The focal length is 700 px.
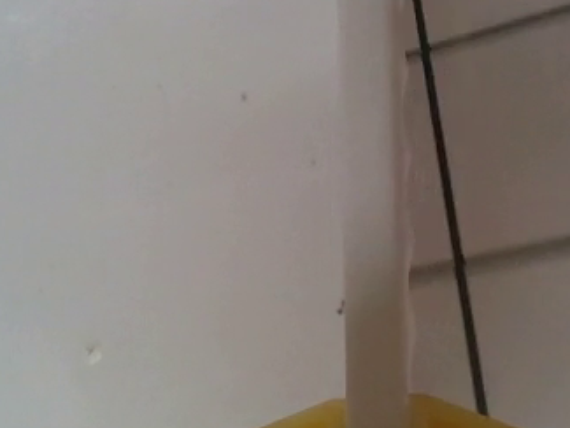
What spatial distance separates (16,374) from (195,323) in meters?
0.047

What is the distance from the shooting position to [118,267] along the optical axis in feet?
0.530

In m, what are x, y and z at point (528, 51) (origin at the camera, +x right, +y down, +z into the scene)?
(0.101, -0.067, 0.275)

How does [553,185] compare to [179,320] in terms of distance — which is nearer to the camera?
[179,320]

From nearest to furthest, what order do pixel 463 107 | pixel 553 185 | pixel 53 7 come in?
pixel 53 7 → pixel 553 185 → pixel 463 107

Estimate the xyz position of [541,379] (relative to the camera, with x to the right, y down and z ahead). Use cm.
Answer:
(8.7, 5.6, 23.0)

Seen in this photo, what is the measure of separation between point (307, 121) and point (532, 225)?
135 mm

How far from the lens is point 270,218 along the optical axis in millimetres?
150

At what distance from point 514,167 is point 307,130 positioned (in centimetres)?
13.9

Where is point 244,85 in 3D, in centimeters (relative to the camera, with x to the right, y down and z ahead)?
(-0.9, -2.9, 15.5)

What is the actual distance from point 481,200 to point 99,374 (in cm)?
16.0

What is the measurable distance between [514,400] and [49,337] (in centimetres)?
15.1

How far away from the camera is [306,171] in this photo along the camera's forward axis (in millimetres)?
149

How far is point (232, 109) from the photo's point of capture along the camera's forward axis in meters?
0.155

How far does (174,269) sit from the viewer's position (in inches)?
6.17

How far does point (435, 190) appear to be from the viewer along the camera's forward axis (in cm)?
27.2

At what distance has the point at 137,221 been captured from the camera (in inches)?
6.33

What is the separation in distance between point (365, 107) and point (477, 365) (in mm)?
195

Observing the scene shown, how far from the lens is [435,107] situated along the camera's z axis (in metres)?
0.287

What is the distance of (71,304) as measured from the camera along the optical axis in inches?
6.49

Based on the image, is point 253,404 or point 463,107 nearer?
point 253,404

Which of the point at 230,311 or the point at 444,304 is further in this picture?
the point at 444,304

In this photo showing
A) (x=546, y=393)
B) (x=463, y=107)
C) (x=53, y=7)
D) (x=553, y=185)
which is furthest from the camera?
(x=463, y=107)
